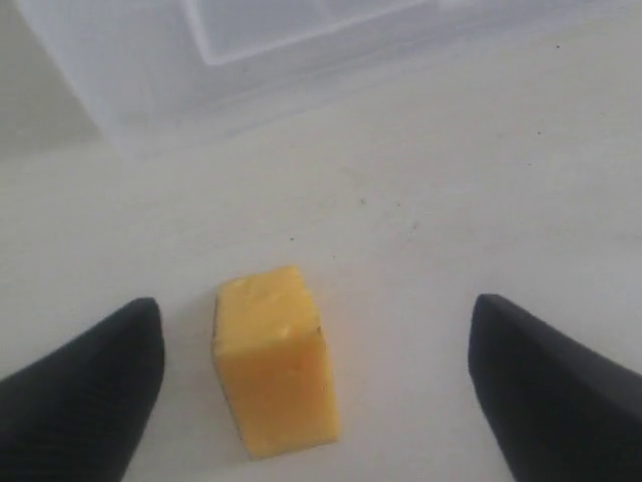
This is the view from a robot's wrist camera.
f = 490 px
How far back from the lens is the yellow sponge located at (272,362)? 0.152 metres.
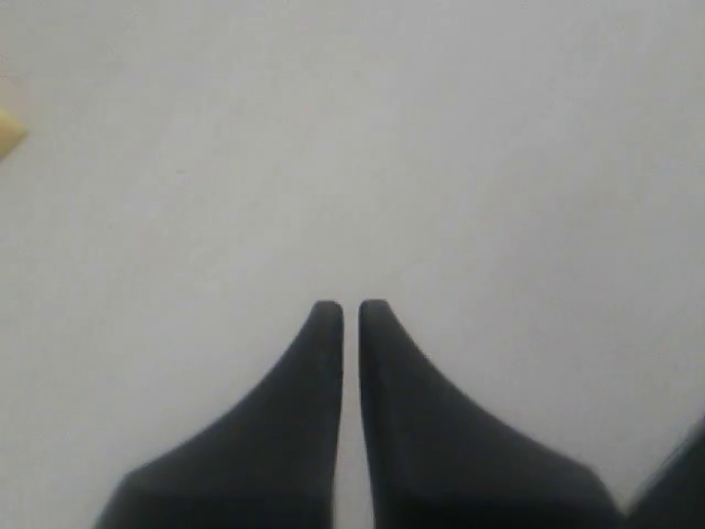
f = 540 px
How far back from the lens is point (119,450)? 0.219 metres.
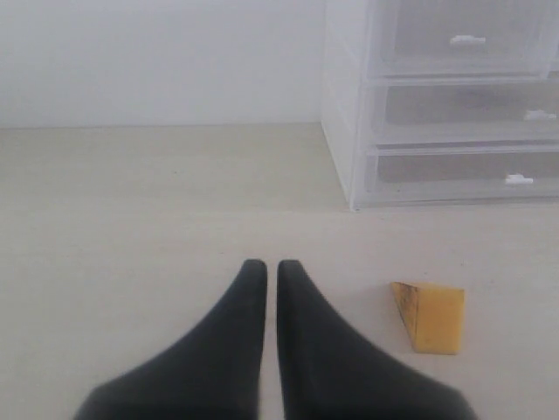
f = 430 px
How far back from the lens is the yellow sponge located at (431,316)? 0.318 metres.
